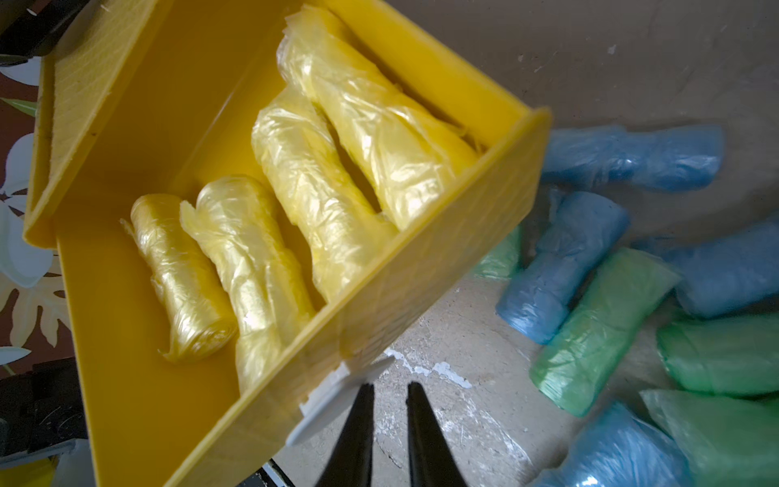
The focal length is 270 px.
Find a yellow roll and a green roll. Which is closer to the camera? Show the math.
Yellow roll: at (233, 227), depth ≈ 12.9 cm
Green roll: at (574, 366), depth ≈ 17.6 cm
Depths: 12.9 < 17.6
Answer: yellow roll
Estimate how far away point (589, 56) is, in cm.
23.7
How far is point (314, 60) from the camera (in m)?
0.108
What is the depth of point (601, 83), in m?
0.228
